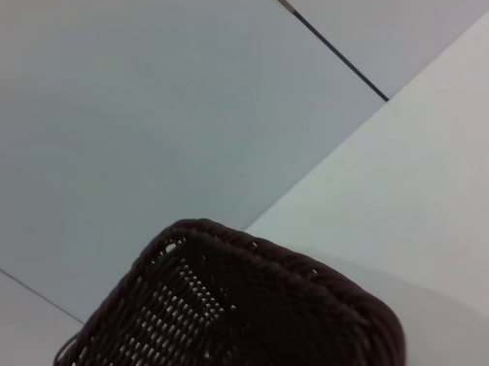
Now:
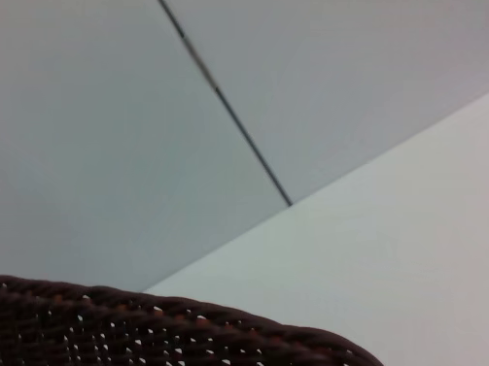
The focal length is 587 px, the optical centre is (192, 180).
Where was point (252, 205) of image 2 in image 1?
[350, 110]
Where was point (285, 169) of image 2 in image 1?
[374, 69]
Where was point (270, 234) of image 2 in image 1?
[373, 131]
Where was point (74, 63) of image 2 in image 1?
[167, 23]
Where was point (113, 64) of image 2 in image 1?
[199, 15]
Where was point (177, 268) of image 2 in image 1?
[295, 182]
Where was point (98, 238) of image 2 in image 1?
[221, 170]
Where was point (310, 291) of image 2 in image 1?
[420, 168]
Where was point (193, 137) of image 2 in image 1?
[283, 61]
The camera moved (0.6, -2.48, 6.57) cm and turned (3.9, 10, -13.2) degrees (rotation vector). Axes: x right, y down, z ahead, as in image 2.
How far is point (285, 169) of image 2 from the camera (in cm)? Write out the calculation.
Match in image 1: (374, 69)
Lens distortion: small
Corrected for the turn = (374, 69) rotated by (-3.9, -10, 13.2) degrees = (281, 144)
Disparity in y = 144 − 169 = -25 px
Pixels from centre = 144 − 180 = -36 px
Depth = (focal length × move down − pixels from centre × move ahead) / disparity = (587 × (-2.48) − (-36) × 6.57) / (-25) = (-1455.76 − (-236.52)) / (-25) = -1219.24 / (-25) = 48.8 cm
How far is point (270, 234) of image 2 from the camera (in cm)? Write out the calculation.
Match in image 1: (373, 131)
Lens distortion: small
Corrected for the turn = (373, 131) rotated by (-3.9, -10, 13.2) degrees = (268, 201)
Disparity in y = 201 − 234 = -33 px
Pixels from centre = 201 − 180 = 21 px
Depth = (focal length × move down − pixels from centre × move ahead) / disparity = (587 × (-2.48) − 21 × 6.57) / (-33) = (-1455.76 − 137.97) / (-33) = -1593.73 / (-33) = 48.3 cm
